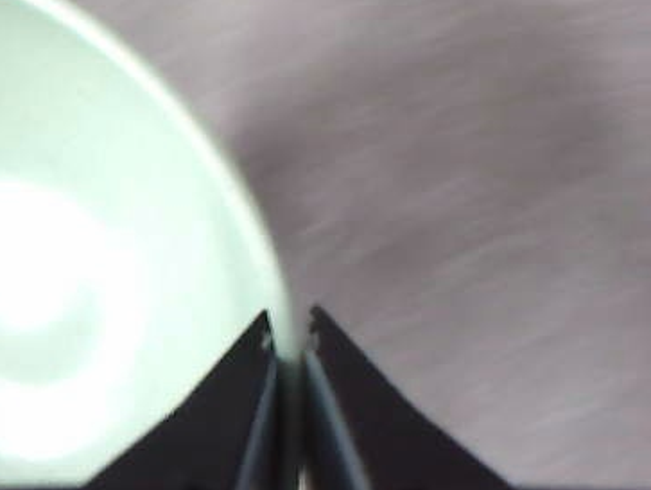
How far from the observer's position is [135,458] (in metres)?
0.087

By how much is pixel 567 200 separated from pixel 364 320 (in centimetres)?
7.5

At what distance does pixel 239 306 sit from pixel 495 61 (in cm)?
16.2

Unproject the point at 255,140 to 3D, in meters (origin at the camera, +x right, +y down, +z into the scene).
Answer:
(-0.026, -0.038, 0.295)

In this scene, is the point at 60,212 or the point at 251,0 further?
the point at 251,0

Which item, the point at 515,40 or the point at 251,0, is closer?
the point at 515,40

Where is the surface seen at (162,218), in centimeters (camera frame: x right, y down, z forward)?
(-3.3, -0.5, 16.0)

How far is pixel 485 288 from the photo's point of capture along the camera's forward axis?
25.7 cm

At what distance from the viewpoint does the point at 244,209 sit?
5.12 inches

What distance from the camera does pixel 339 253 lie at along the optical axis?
0.903 ft

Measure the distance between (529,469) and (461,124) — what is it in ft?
0.359

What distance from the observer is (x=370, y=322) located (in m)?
0.267

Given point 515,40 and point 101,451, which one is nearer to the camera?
point 101,451

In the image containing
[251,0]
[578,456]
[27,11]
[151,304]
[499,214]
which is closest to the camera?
[27,11]

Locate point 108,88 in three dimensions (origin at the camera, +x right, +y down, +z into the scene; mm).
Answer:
(-41, -30, 150)

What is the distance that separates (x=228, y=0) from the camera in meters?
0.315

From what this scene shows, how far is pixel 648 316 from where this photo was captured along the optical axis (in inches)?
9.53

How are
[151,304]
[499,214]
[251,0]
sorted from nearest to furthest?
[151,304] < [499,214] < [251,0]

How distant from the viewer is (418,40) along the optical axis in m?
0.284

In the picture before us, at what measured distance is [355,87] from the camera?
0.288m

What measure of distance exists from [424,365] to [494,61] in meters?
0.104

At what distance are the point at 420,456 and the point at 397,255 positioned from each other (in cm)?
18.1

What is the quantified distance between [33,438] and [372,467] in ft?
0.365
